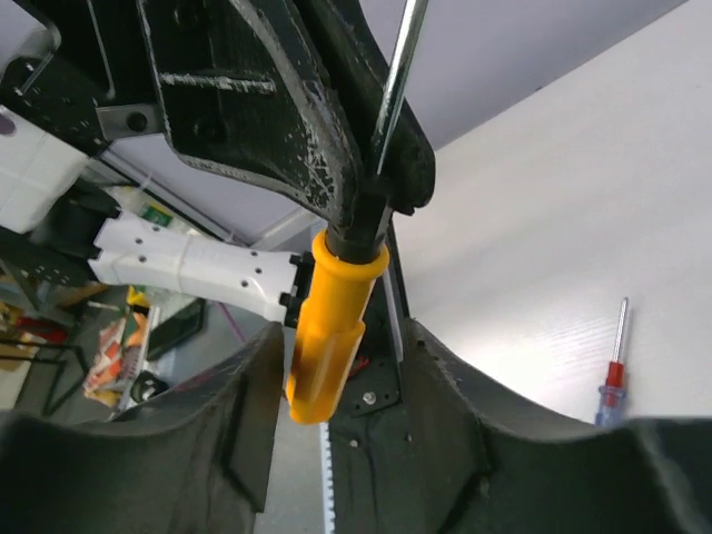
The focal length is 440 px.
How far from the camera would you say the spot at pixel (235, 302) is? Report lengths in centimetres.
Depth: 44.6 centimetres.

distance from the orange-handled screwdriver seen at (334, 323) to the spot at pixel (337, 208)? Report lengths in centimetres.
roughly 3.6 centimetres

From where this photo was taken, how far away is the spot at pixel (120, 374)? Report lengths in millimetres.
Estimated at 2088 millimetres.

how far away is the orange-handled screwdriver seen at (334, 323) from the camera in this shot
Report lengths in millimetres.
The camera is 113 millimetres from the orange-handled screwdriver seen at (334, 323).

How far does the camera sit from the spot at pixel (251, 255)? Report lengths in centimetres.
Maybe 44.6 centimetres.

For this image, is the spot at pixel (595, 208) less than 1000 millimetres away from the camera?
yes

